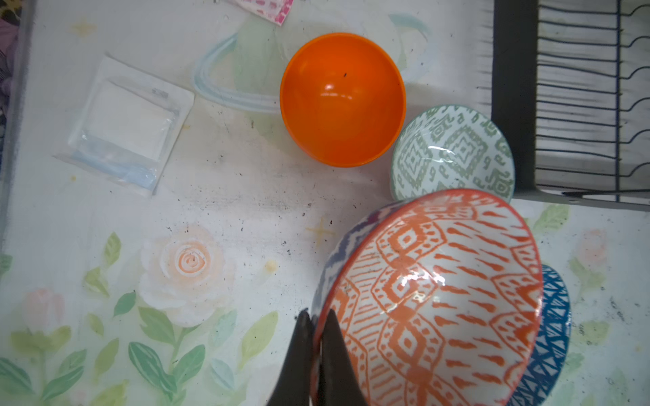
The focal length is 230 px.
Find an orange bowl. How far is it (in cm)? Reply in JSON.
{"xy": [341, 89], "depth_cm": 24.7}
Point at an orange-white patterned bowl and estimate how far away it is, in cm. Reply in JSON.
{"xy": [434, 298], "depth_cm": 13.3}
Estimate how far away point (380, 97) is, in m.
0.23
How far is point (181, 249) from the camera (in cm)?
23.9
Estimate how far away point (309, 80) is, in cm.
22.8
